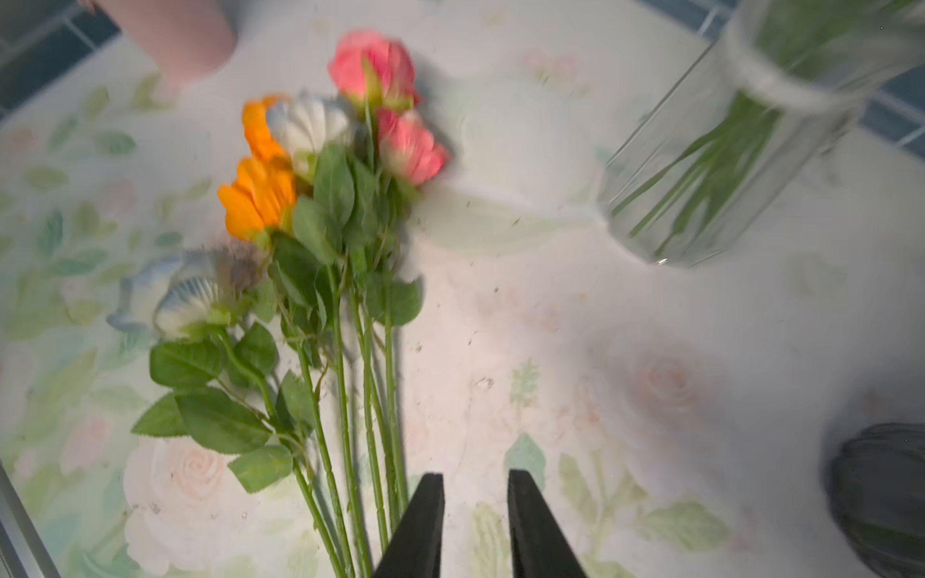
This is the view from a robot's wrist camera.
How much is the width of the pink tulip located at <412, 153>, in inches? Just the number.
1.7
